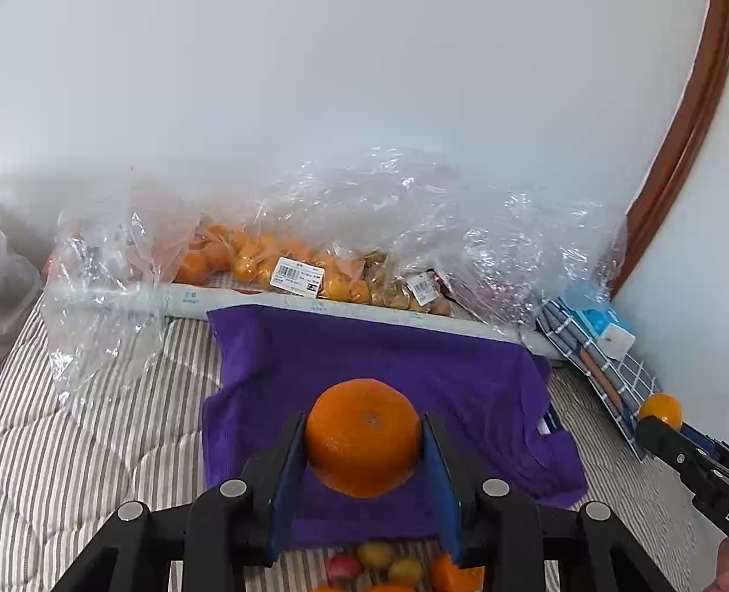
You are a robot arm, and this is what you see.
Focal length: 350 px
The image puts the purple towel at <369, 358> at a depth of 0.357 m.
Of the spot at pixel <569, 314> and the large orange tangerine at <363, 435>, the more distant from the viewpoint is the spot at pixel <569, 314>.
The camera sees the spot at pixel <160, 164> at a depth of 0.372 m.
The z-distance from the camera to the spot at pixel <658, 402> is 0.156 m.
